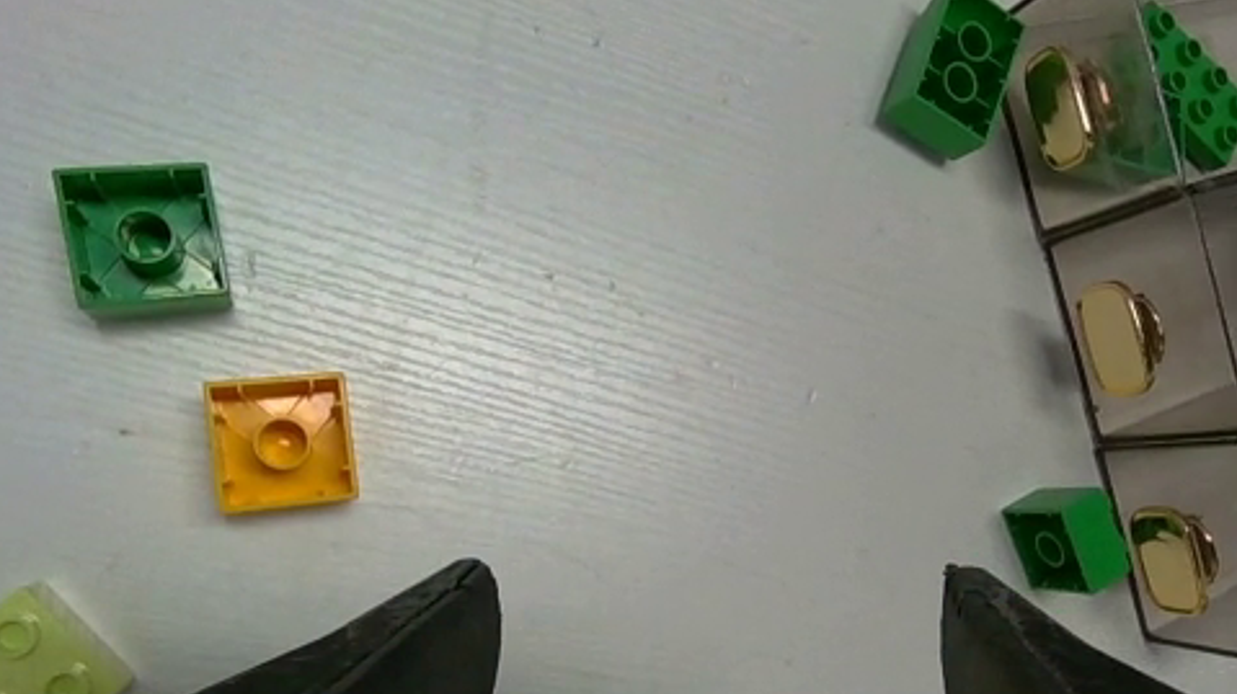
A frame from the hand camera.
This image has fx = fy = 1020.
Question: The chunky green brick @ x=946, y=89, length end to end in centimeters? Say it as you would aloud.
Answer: five centimetres

